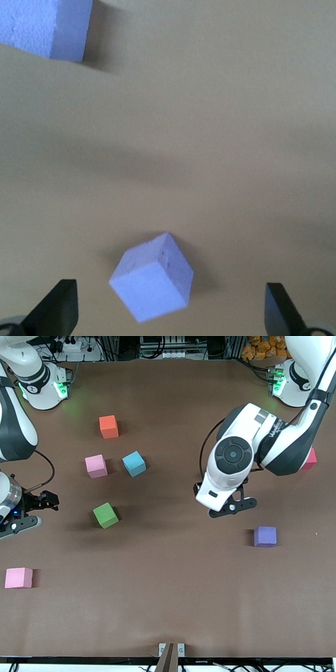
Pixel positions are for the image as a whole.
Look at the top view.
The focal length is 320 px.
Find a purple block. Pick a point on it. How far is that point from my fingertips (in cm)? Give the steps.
Where the fingertips would meet: at (171, 298), depth ≈ 16.4 cm
Purple block: at (152, 277), depth ≈ 31.6 cm
Forward = object depth − fingertip depth = 31.6 − 16.4 = 15.2 cm
Right of the fingertips ≈ -2.9 cm
Down from the fingertips ≈ 3.7 cm
Distance = √(forward² + right² + down²) = √(15.2² + (-2.9)² + 3.7²) = 15.9 cm
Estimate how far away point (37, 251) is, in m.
0.394
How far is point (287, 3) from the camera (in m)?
0.279
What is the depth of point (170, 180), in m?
0.344
